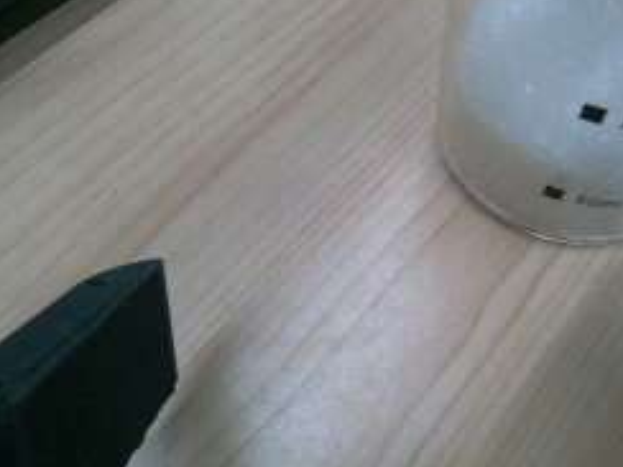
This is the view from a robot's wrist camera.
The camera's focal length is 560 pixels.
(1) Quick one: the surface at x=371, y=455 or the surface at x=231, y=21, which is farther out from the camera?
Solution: surface at x=231, y=21
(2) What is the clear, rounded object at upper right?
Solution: It is a clear measuring container holding white granules.
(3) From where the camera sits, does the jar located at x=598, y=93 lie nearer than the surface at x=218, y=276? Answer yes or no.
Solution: Yes.
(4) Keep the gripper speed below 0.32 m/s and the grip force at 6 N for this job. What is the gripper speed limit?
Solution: The gripper speed limit is 0.32 m/s.
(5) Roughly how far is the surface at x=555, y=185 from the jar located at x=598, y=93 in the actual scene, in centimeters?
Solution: 1.9
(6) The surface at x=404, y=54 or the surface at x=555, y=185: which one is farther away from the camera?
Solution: surface at x=404, y=54
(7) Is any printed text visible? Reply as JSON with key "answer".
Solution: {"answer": "yes"}
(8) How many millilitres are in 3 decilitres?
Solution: 300 millilitres
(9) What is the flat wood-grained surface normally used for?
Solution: Putting things on
